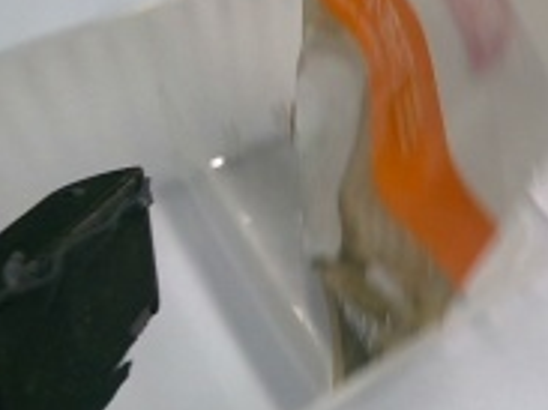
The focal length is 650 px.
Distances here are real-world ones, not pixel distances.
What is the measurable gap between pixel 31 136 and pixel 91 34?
45 millimetres

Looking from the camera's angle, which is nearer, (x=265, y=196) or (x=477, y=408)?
(x=477, y=408)

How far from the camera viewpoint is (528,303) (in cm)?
26.4

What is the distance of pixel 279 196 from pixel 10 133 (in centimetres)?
11.0

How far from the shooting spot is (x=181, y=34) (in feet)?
0.82

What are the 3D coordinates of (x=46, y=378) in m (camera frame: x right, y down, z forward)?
(-0.022, 0.017, 0.071)

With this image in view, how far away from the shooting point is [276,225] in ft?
0.95

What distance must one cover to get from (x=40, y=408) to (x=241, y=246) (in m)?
0.22

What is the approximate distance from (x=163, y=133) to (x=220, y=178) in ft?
0.12

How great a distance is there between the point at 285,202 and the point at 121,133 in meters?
0.07

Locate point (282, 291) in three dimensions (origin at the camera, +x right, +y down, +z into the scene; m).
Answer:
(0.005, 0.036, 0.275)

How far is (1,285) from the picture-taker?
0.221ft

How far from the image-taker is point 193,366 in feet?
0.86

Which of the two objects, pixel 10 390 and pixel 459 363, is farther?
pixel 459 363

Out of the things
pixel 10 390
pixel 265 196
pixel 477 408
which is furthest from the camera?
pixel 265 196

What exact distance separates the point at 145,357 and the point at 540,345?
0.512 ft

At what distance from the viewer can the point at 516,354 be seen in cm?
25.3

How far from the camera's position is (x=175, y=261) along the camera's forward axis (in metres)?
0.28

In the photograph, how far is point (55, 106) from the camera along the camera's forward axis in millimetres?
249

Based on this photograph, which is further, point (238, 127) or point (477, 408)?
point (238, 127)

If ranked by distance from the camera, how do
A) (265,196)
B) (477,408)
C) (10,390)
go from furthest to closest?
(265,196), (477,408), (10,390)

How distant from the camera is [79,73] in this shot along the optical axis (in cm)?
24.4

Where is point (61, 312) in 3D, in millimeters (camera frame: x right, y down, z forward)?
(-21, 11, 73)
